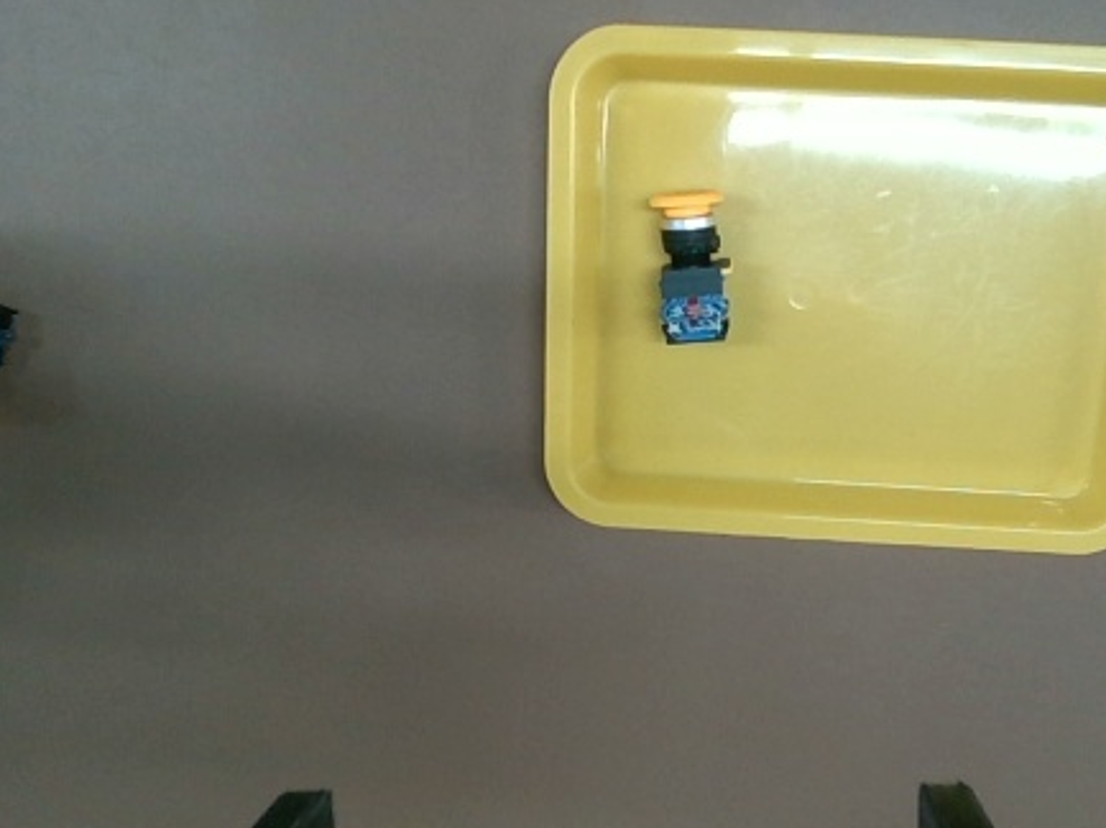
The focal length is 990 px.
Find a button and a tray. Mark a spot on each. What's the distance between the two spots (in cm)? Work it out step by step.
Button: pixel (688, 272), depth ≈ 51.8 cm
Tray: pixel (943, 336), depth ≈ 54.7 cm
Difference across the image ≈ 14.4 cm
Depth difference = 54.7 − 51.8 = 2.9 cm
Total distance = √(difference across the image² + depth difference²) = √(14.4² + 2.9²) = 14.7 cm
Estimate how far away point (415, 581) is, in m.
0.59
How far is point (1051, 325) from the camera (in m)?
0.54
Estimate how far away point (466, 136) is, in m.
0.53
